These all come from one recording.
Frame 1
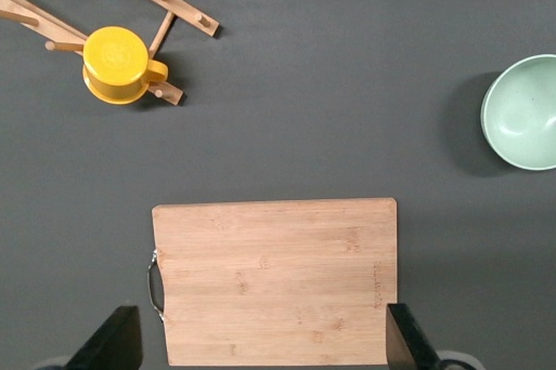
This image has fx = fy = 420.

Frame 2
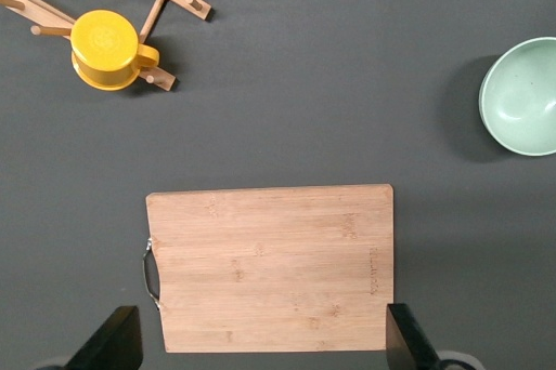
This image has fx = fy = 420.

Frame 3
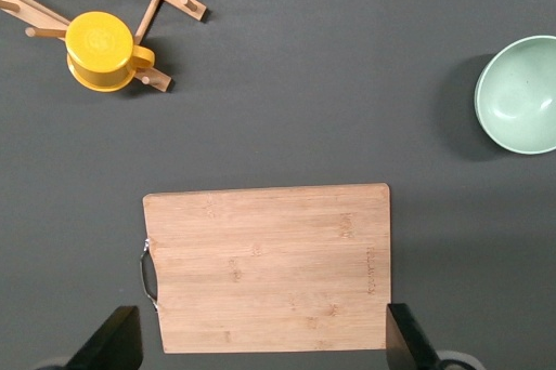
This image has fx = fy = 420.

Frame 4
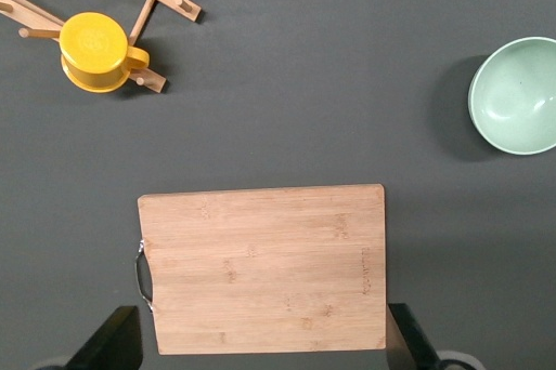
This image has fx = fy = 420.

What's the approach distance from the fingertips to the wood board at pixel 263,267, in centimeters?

About 40.8 centimeters along the axis.

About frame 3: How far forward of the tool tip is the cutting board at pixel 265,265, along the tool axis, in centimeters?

It's 40.8 centimeters.

